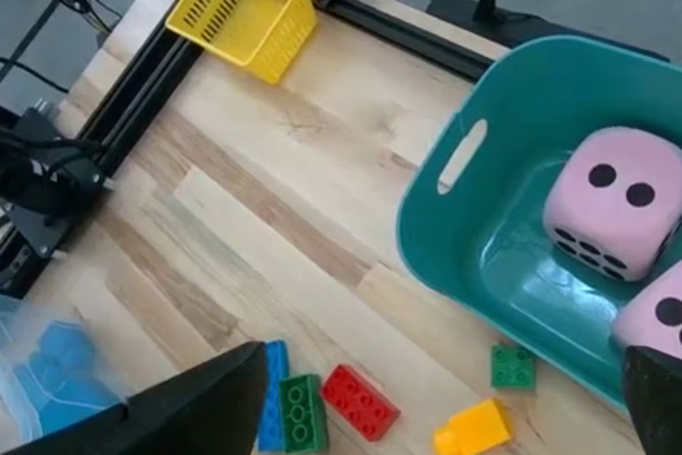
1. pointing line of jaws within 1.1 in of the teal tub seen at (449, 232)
nope
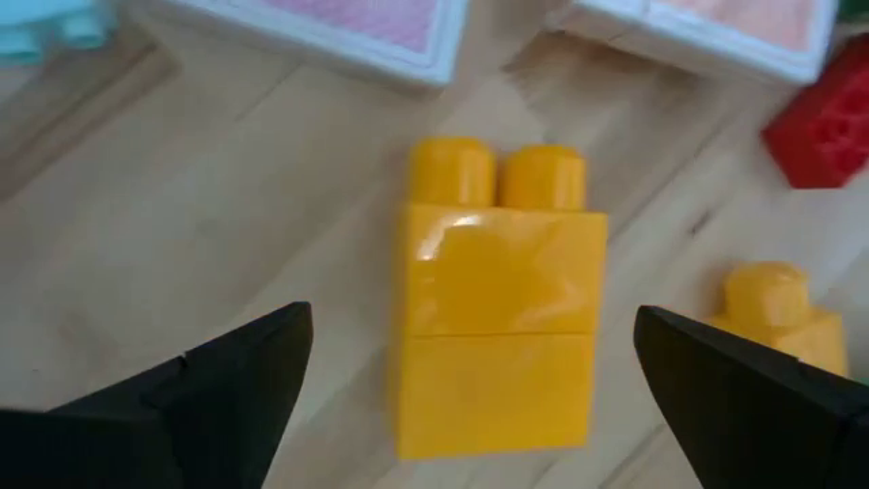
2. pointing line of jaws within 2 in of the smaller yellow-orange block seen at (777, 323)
nope
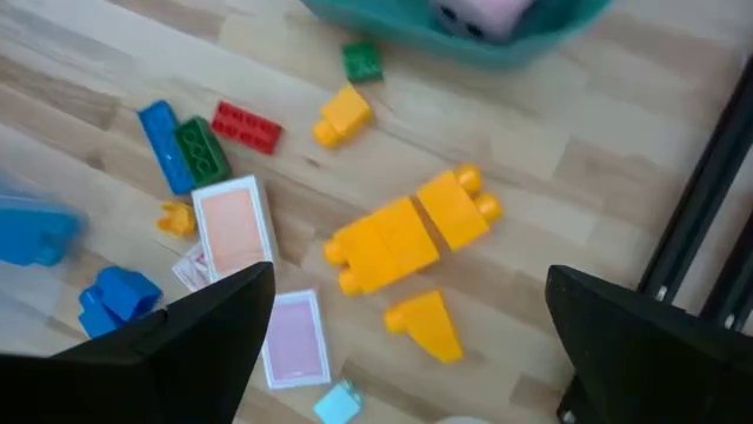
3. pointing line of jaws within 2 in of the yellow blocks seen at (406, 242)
nope
